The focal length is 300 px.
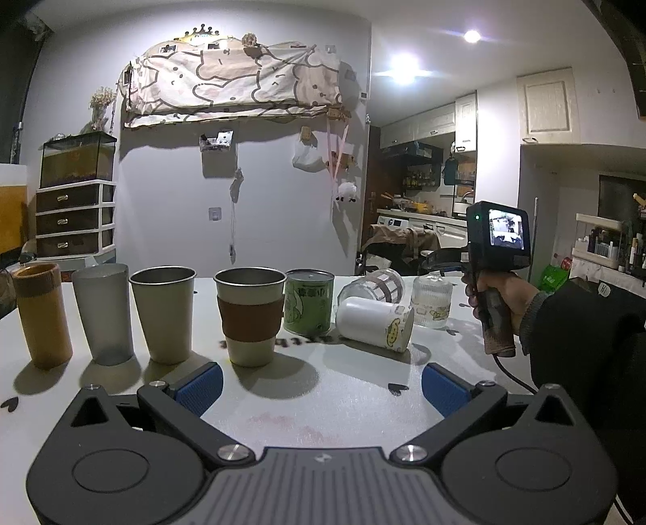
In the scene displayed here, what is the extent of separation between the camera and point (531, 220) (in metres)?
1.604

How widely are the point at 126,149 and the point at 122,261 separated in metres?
0.498

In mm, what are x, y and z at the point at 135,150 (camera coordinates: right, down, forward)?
(-804, -623, 1004)

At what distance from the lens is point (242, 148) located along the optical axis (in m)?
1.144

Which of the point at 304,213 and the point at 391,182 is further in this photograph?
the point at 391,182

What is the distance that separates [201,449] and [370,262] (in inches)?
56.30

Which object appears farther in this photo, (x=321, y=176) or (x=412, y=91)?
(x=412, y=91)

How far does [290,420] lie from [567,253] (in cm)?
228.2

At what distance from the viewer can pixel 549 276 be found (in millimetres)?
1647

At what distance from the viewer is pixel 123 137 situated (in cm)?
96.5

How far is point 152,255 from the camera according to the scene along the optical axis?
1.165 metres

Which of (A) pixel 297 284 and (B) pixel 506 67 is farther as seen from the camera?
(B) pixel 506 67

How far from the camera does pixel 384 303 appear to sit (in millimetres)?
403

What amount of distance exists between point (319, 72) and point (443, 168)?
2230 mm

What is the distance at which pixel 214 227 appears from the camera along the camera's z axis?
1218 millimetres

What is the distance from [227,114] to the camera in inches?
41.12

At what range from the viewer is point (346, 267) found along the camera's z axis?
1.435 metres

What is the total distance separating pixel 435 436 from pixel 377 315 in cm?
32.8

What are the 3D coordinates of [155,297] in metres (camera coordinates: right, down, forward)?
(-0.178, 0.003, 0.287)

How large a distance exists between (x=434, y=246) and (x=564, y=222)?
1.213m

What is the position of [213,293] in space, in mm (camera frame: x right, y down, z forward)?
(-224, -3, 596)

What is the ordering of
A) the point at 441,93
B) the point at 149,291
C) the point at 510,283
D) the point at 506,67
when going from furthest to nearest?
1. the point at 441,93
2. the point at 506,67
3. the point at 510,283
4. the point at 149,291

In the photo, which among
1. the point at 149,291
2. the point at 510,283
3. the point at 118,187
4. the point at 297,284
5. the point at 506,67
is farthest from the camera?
the point at 506,67
